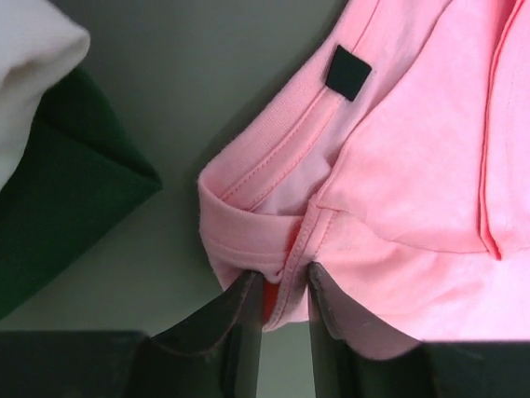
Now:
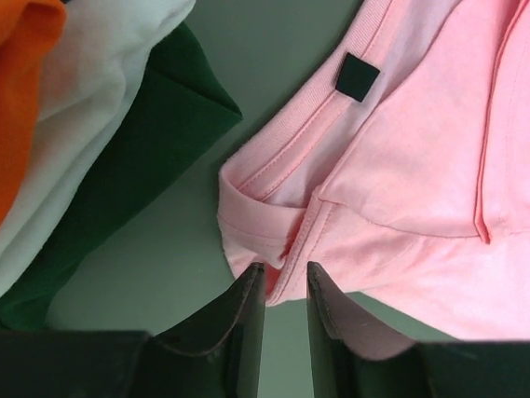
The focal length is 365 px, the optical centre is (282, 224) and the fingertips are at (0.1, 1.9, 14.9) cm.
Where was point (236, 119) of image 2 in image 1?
[156, 188]
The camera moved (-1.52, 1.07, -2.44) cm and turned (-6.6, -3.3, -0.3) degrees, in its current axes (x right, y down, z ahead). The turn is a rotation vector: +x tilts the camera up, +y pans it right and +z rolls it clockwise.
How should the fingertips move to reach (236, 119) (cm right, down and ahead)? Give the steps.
Same point in image 1: (156, 188)
Lens distortion: small
Corrected for the turn = (156, 188) rotated by (6.6, 3.3, 0.3) degrees = (177, 145)
Shift in x = 177 - 236 = -59 px
Pixels from centre = 177 - 282 = -105 px
Depth = (focal length * move right - pixels from centre * move ahead) / shift = (365 * (-1.52) - (-105) * (-2.44)) / (-59) = (-554.8 - 256.2) / (-59) = -811 / (-59) = 13.7 cm
Right of the camera = (x - centre x) * depth / focal length = (236 - 282) * 13.7 / 365 = -1.7 cm
Down from the camera = (y - centre y) * depth / focal length = (119 - 224) * 13.7 / 365 = -3.9 cm
From the fingertips = (right, down, depth) - fingertips = (-1.7, -3.9, 13.7) - (0.1, 1.9, 14.9) = (-1.8, -5.8, -1.2) cm
Would the fingertips close on that exact spot? no
